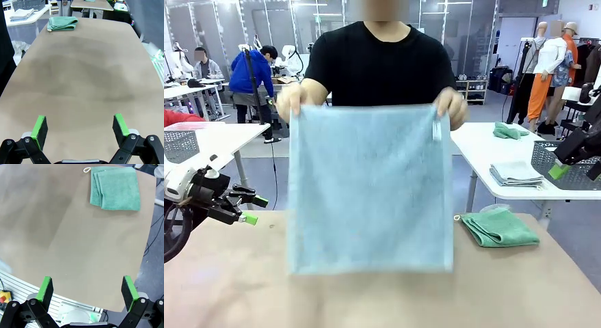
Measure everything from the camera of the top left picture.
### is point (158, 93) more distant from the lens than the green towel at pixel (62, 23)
no

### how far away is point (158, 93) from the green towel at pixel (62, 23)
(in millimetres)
approximately 643 millimetres

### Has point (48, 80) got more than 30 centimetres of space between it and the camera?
yes

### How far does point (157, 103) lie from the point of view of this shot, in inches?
approximately 14.7 inches

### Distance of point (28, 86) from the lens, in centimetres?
approximately 39.6 centimetres

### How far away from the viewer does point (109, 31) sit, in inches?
approximately 27.6 inches

